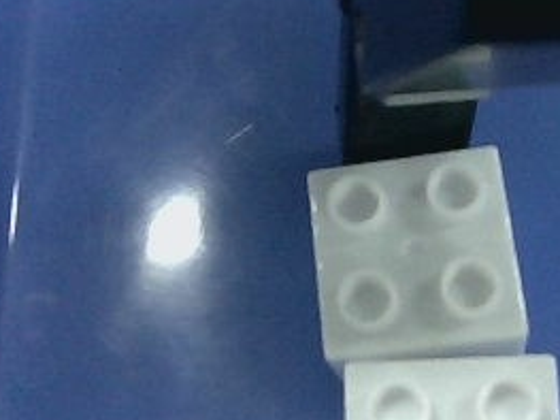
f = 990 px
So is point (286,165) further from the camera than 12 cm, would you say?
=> yes
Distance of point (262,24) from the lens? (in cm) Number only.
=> 19.8
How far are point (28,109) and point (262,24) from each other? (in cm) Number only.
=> 4.9
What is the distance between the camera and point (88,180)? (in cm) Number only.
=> 19.4
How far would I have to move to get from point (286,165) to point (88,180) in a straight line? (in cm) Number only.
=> 3.8
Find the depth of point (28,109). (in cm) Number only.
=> 20.1
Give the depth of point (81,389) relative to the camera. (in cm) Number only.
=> 18.0
